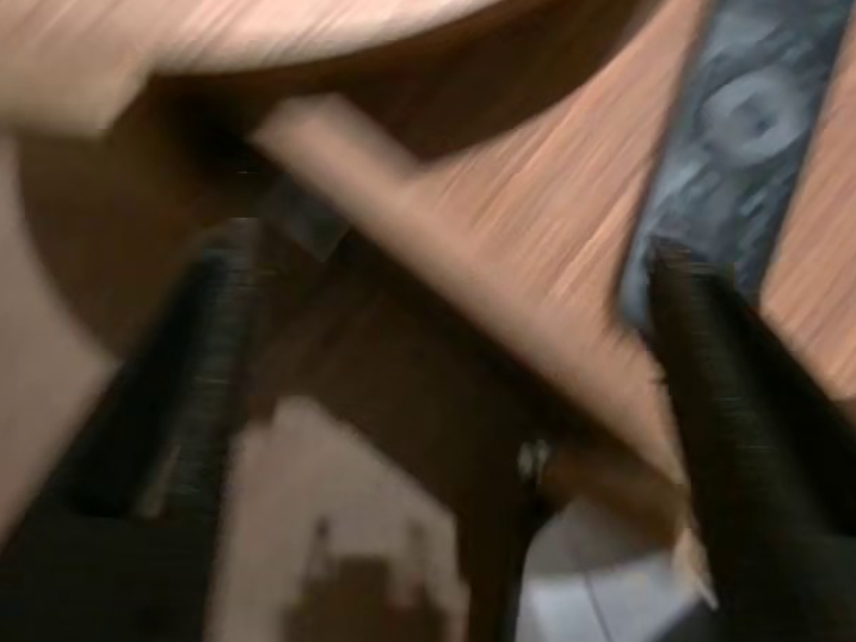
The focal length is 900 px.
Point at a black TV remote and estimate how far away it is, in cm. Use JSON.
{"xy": [752, 90], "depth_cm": 31.4}
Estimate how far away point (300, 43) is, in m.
0.24
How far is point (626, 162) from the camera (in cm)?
32.8
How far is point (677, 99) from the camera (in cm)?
32.3
